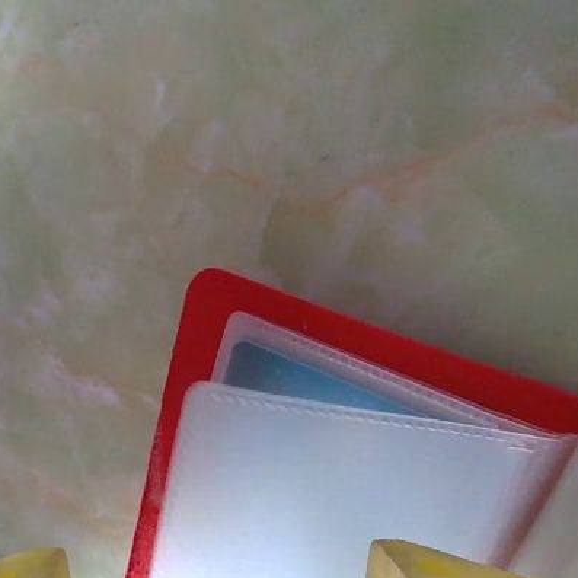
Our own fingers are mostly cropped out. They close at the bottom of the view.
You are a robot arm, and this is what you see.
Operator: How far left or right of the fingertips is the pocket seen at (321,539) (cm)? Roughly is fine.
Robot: That's 2 centimeters to the right.
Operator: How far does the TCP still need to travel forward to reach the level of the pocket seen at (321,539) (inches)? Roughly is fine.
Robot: Around 1 inch to go.
